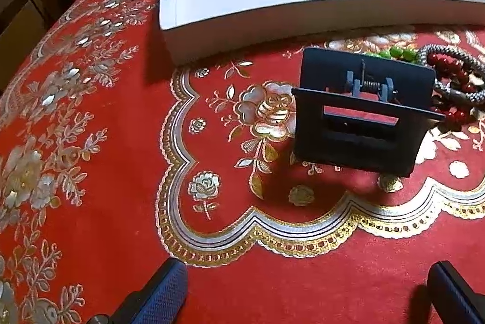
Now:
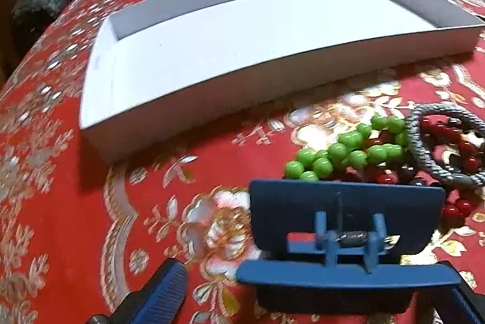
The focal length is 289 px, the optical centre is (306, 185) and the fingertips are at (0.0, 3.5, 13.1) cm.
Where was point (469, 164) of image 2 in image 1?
[467, 89]
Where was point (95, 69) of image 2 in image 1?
out of view
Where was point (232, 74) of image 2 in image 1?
[285, 5]
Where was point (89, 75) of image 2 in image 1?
[162, 1]
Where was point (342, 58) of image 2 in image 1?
[372, 9]
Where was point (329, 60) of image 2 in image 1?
[362, 8]
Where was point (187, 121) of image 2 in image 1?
[246, 39]
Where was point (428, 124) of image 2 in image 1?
[435, 58]
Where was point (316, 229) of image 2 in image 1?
[346, 79]
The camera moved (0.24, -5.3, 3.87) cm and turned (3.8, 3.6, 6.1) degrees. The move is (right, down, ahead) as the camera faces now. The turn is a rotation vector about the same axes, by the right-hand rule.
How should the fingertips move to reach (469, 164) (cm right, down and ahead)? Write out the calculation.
Match in image 1: (467, 89)
Lens distortion: too large to triangulate
Estimated depth: about 13.6 cm
Right of the camera: about 8.7 cm
Down from the camera: about -1.1 cm
Offset = (right, down, depth) - fingertips = (8.7, -1.1, 13.6) - (0.0, 3.5, 13.1) = (8.7, -4.6, 0.5) cm
Between the fingers? no
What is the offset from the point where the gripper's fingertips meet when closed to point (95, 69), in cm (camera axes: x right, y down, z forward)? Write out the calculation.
Match in image 1: out of view, so can't triangulate
Estimated depth: about 16.4 cm
Right of the camera: about -16.3 cm
Down from the camera: about -8.9 cm
Offset = (right, down, depth) - fingertips = (-16.3, -8.9, 16.4) - (0.0, 3.5, 13.1) = (-16.3, -12.4, 3.3) cm
Between the fingers? no
